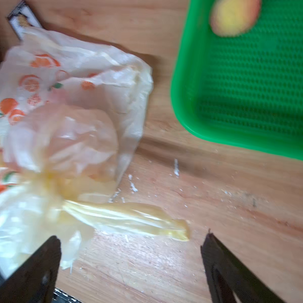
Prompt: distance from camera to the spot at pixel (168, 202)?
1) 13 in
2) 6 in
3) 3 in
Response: 1

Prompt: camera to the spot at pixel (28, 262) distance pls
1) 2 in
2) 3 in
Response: 2

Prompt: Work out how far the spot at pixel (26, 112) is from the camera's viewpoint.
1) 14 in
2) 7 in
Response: 1

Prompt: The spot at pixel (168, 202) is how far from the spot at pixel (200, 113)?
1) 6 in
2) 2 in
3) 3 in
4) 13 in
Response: 1

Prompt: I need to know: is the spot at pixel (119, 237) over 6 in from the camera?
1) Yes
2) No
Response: 1

